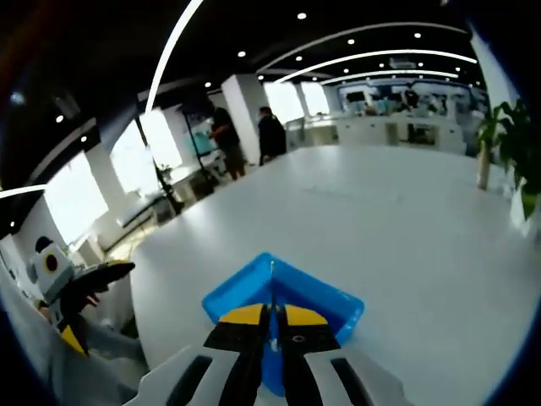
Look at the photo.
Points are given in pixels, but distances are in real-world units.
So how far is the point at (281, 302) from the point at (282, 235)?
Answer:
168 mm
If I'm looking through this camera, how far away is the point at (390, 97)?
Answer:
3085 mm
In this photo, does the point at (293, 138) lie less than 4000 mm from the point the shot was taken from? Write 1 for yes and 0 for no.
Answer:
1
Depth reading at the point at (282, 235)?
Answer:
382 mm
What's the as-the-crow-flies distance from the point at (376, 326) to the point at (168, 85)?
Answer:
3999 mm
